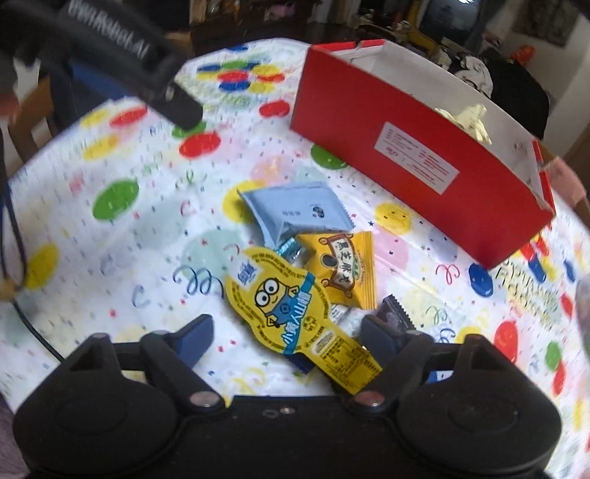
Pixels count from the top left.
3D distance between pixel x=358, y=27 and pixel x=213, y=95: 324cm
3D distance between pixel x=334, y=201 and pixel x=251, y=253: 10cm
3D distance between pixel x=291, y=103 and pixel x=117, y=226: 27cm
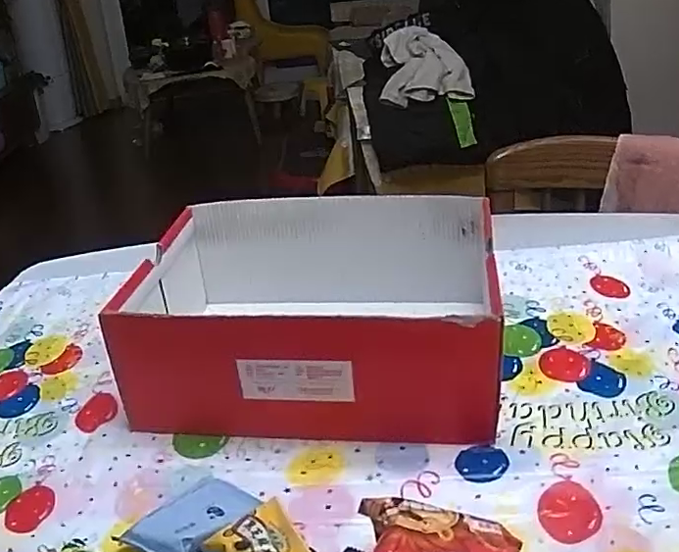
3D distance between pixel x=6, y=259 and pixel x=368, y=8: 303cm
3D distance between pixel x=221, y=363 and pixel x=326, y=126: 297cm
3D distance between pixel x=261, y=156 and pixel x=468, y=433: 314cm
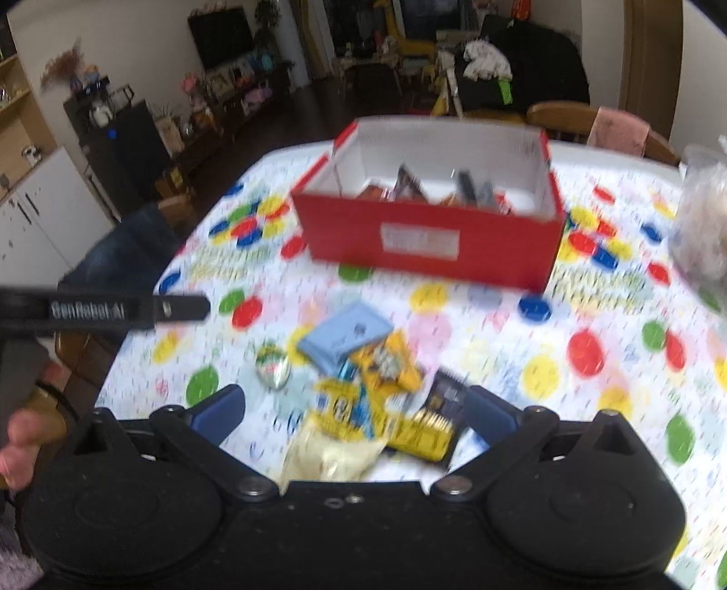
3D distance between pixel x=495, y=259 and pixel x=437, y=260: 6cm
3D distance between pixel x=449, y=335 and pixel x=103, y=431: 30cm
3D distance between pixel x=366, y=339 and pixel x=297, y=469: 14cm
